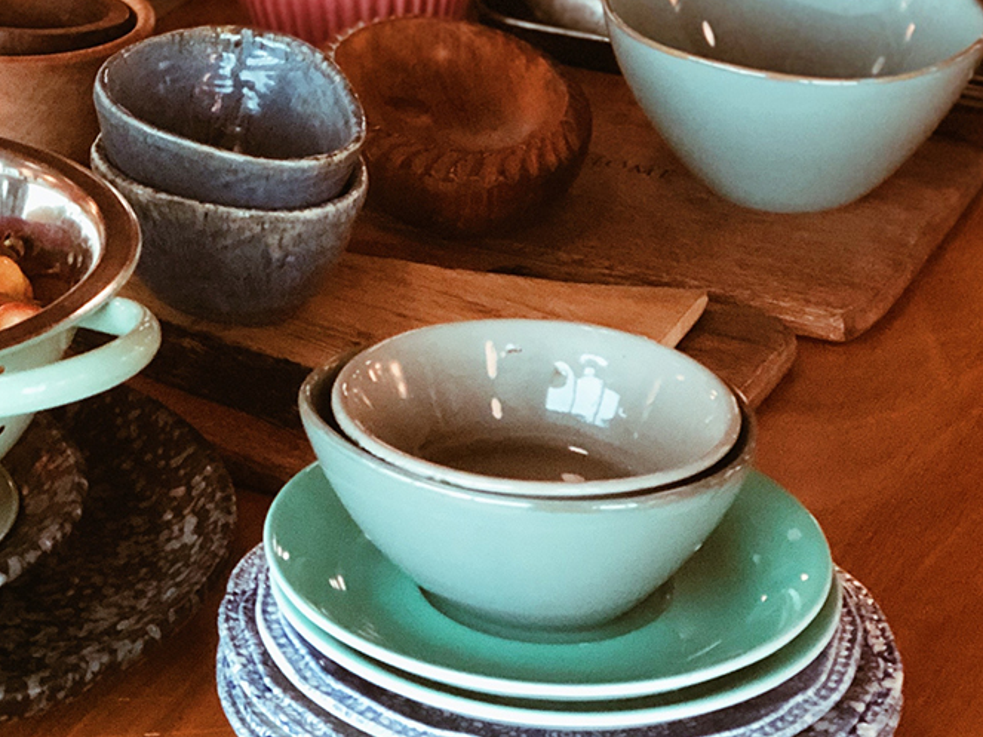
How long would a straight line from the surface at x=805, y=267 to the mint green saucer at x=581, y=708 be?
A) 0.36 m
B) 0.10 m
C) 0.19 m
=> A
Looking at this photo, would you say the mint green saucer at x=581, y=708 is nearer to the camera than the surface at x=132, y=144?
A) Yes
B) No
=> A
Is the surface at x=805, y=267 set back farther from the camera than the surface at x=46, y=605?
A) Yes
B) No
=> A
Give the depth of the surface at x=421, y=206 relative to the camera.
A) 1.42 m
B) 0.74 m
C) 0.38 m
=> A
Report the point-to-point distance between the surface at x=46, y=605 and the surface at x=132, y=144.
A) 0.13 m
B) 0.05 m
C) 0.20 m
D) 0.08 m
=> C
